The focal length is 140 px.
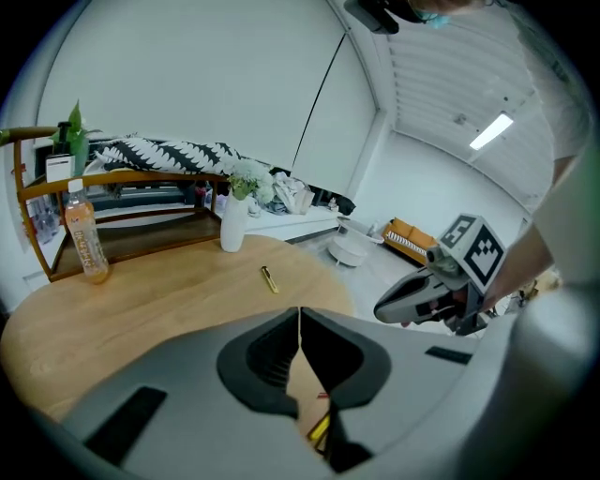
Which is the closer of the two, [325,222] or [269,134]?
[269,134]

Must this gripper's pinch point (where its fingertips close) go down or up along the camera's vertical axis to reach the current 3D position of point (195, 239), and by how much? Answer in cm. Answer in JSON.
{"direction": "up", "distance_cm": 5.5}

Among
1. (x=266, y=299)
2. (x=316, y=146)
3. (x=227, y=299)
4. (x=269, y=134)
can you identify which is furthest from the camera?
(x=316, y=146)

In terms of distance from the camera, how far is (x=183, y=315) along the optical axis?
21.0cm

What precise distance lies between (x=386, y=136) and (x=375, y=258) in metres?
2.735

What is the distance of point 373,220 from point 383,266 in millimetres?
1737

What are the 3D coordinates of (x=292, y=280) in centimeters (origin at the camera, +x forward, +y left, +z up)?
(42.0, 2.5, -12.4)

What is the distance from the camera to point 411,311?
14.4 cm

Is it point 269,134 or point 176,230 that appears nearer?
point 176,230

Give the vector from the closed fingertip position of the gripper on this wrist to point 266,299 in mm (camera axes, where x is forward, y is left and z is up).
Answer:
(218, 90, -93)

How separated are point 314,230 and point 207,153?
65.57 inches

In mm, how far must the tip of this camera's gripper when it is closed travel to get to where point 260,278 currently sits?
301

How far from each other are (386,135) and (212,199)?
3.689 meters

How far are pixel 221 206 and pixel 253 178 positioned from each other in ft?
2.086

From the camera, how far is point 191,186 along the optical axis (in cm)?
65.0

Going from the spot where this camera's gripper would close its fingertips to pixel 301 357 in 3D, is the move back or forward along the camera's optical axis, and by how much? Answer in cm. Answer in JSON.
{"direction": "forward", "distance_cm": 11.6}

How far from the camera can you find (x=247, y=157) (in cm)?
87.6

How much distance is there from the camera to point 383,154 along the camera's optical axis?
2.882 metres

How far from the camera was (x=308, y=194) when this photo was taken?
133.3 cm

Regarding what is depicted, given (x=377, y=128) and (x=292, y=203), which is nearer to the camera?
(x=292, y=203)

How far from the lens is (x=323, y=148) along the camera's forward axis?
1475mm

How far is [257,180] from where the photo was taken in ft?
1.071

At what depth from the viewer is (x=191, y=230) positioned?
1.587 ft

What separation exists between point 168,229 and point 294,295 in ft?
1.803

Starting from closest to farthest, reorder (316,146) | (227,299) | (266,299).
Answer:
(227,299)
(266,299)
(316,146)

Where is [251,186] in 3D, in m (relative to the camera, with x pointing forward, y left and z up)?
(0.338, 0.123, 0.138)

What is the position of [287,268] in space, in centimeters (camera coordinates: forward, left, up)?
(46.5, 4.3, -9.5)
